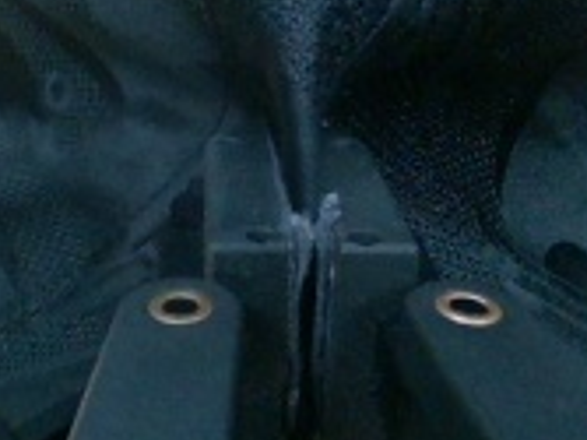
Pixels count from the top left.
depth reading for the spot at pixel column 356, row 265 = 8cm
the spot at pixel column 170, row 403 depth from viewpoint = 6cm
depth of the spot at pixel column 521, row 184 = 11cm
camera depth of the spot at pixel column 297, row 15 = 9cm
